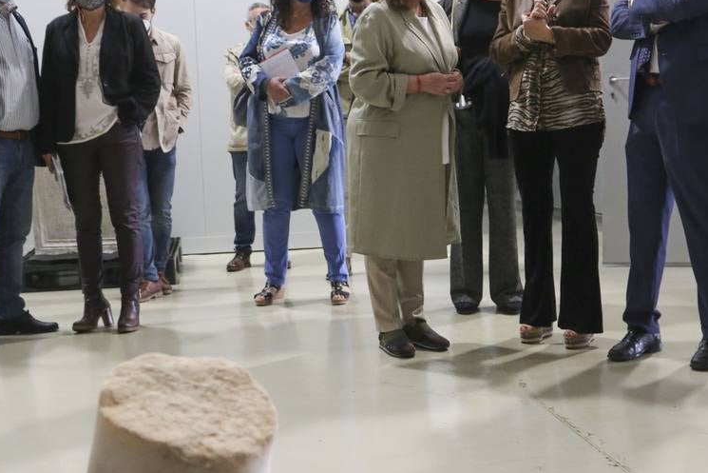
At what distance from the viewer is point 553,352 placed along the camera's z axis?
354cm

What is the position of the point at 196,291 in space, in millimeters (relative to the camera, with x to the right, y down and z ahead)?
(-842, 299, 5492)

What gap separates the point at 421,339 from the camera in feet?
12.1

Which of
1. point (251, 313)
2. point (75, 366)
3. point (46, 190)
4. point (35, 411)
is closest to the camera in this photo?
point (35, 411)

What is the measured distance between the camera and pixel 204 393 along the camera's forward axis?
4.48 feet

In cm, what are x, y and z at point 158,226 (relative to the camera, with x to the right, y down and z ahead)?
(-108, -5, 569)

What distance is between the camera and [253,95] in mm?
4734

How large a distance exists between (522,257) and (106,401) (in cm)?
563

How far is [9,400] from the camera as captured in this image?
3.26 metres

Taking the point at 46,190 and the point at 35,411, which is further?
the point at 46,190

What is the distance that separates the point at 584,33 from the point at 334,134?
178 centimetres

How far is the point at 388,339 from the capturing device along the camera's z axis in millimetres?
3625

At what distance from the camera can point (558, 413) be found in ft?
9.07

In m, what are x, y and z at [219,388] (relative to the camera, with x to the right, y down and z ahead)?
(-0.18, 0.21, 1.38)

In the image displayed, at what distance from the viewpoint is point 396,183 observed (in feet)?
11.4

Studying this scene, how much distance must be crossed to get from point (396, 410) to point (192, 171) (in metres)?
4.58

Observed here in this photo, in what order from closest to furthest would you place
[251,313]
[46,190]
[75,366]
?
1. [75,366]
2. [251,313]
3. [46,190]

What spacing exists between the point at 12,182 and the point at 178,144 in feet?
9.69

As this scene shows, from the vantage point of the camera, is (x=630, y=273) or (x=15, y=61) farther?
(x=15, y=61)

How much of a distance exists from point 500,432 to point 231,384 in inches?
54.8

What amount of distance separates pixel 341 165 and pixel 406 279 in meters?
1.36

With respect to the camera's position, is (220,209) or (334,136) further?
(220,209)

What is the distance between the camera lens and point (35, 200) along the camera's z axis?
20.2 feet
